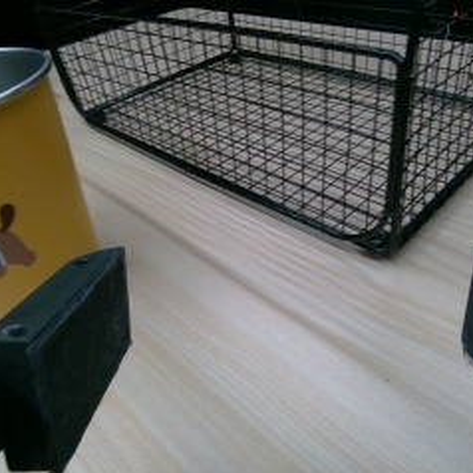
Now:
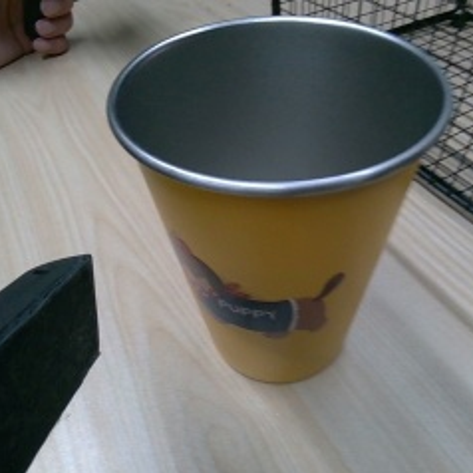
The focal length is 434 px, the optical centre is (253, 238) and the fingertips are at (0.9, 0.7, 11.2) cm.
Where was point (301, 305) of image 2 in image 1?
out of view
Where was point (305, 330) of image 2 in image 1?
[18, 265]
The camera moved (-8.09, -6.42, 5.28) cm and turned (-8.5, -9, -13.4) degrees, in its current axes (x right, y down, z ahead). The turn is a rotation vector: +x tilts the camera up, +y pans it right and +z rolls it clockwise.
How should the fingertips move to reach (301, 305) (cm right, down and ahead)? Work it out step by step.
Match in image 1: out of view, so can't triangulate
Depth ≈ 12.3 cm
Right of the camera = (x − centre x) × depth ÷ focal length = (301 − 253) × 12.3 ÷ 434 = 1.4 cm
Down from the camera = (y − centre y) × depth ÷ focal length = (305 − 238) × 12.3 ÷ 434 = 1.9 cm
Offset = (right, down, depth) − fingertips = (1.4, 1.9, 12.3) − (0.9, 0.7, 11.2) = (0.5, 1.2, 1.1) cm
Between the fingers? maybe
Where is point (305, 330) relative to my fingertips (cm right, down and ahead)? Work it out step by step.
Match in image 1: (18, 265)
Lens distortion: small
Corrected for the turn = (18, 265) rotated by (8.5, 9, 13.4) degrees = (105, 157)
Shift in x = 105 − 305 = -200 px
Pixels from centre = 105 − 253 = -148 px
Depth = (focal length × move right − pixels from centre × move ahead) ÷ shift = (434 × (-8.09) − (-148) × 5.28) ÷ (-200) = (-3511.06 − (-781.44)) ÷ (-200) = -2729.62 ÷ (-200) = 13.6 cm
Right of the camera = (x − centre x) × depth ÷ focal length = (305 − 253) × 13.6 ÷ 434 = 1.6 cm
Down from the camera = (y − centre y) × depth ÷ focal length = (330 − 238) × 13.6 ÷ 434 = 2.9 cm
Offset = (right, down, depth) − fingertips = (1.6, 2.9, 13.6) − (0.9, 0.7, 11.2) = (0.7, 2.2, 2.4) cm
Between the fingers? no
